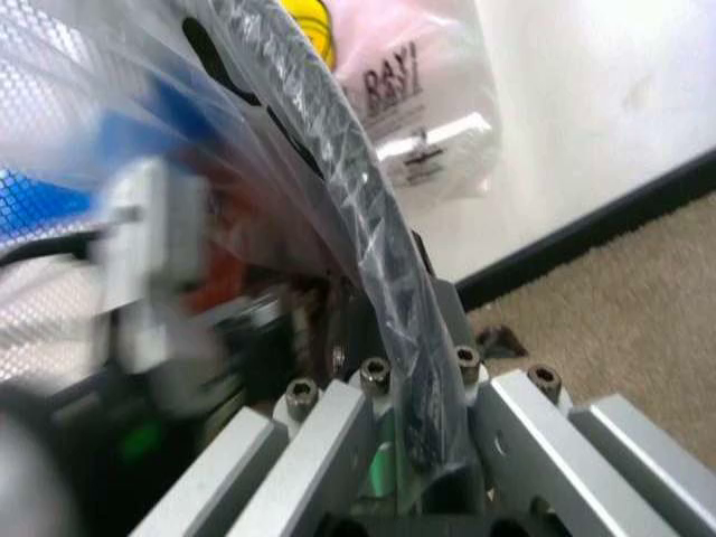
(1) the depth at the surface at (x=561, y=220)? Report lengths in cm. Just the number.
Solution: 47.3
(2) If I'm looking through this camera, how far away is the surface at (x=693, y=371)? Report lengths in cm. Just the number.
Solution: 37.8
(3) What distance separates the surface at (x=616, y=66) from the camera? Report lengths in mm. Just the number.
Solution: 379
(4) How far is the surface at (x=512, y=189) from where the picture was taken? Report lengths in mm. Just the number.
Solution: 444
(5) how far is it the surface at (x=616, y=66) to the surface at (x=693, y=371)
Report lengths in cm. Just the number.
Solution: 25.5
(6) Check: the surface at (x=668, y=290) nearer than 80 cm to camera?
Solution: yes
